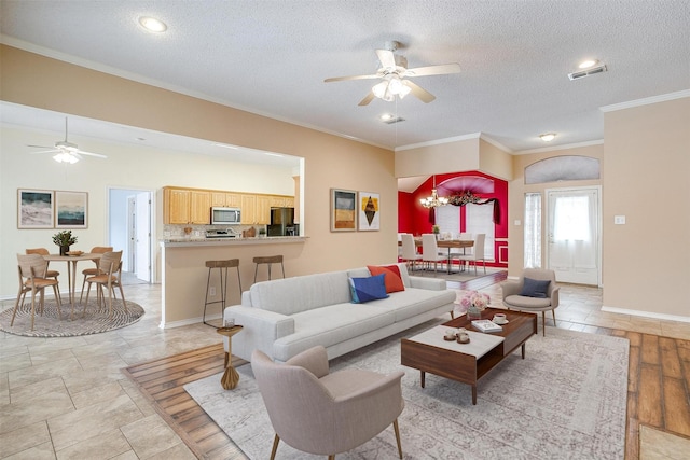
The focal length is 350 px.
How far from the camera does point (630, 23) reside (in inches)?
114

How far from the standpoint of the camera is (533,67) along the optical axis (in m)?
3.74

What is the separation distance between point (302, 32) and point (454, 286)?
239 inches

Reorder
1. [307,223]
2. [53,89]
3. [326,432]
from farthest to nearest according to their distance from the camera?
[307,223]
[53,89]
[326,432]

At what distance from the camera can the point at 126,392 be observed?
268 centimetres

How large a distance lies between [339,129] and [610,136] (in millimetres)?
4113

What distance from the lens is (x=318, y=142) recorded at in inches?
235

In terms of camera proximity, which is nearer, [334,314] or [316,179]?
[334,314]

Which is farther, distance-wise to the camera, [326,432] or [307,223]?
[307,223]

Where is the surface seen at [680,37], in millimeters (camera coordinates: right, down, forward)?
(3019, -1735, 3129)

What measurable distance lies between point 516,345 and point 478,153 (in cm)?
417

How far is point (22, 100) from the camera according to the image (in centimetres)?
324

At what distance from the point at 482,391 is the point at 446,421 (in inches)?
22.0

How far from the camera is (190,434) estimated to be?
2.14m

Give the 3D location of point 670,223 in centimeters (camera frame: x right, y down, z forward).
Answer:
(435, -9, 465)

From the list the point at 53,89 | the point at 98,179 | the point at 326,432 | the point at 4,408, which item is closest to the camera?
the point at 326,432

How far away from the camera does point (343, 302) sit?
4.00 metres

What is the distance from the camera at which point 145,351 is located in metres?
3.54

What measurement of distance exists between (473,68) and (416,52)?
785 millimetres

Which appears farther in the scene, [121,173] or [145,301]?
[121,173]

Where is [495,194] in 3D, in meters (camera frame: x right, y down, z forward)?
(4.53, -1.07, 10.48)

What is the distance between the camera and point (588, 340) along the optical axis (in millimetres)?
3816

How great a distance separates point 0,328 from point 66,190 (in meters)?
3.13
